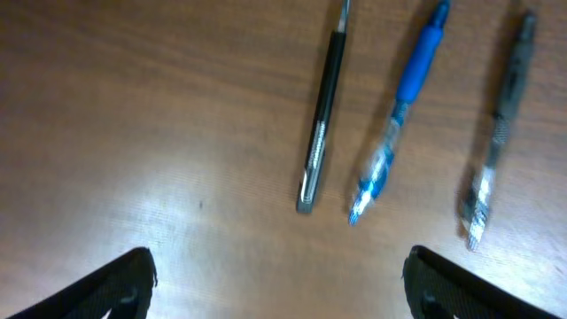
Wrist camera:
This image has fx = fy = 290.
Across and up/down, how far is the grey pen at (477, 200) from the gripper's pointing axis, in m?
0.121 metres to the right, 0.029 metres down

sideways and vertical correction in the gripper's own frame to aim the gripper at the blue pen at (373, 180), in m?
0.058 metres to the right, 0.020 metres down

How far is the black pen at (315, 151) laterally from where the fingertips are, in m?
0.021 metres to the right

